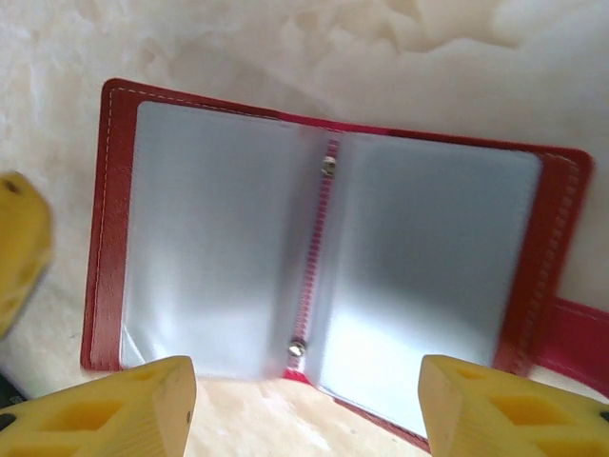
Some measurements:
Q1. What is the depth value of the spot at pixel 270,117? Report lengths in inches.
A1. The depth is 6.0 in.

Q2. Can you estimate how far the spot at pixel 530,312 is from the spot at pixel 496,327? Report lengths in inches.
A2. Around 0.4 in.

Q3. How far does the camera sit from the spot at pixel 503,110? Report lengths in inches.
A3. Looks like 4.3 in.

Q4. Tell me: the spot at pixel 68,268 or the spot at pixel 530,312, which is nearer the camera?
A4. The spot at pixel 530,312.

